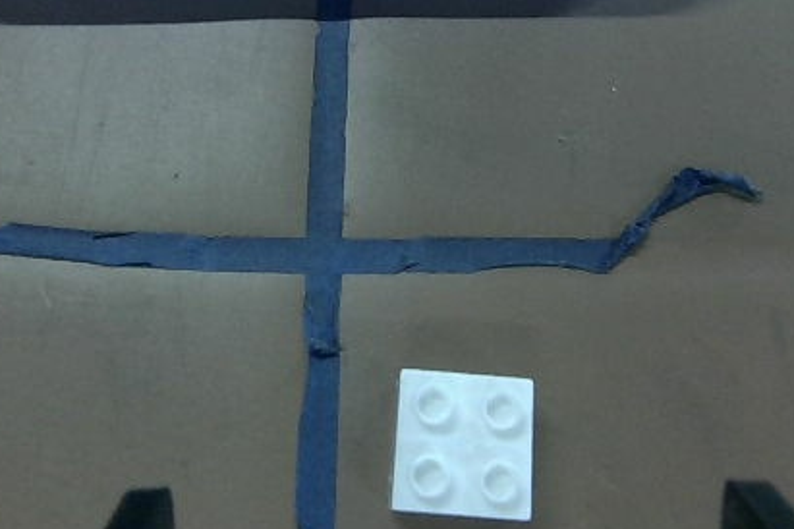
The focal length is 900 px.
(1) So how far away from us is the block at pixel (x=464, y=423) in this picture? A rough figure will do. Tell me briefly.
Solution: Measured from the camera, the block at pixel (x=464, y=423) is 21 centimetres away.
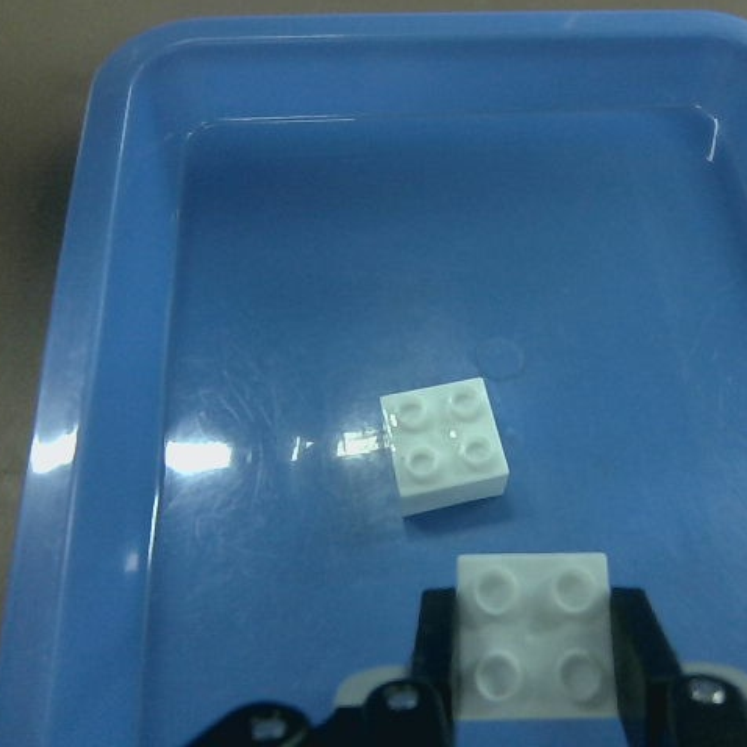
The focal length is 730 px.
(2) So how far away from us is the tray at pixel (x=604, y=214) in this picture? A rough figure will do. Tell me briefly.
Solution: Measured from the camera, the tray at pixel (x=604, y=214) is 28 centimetres away.
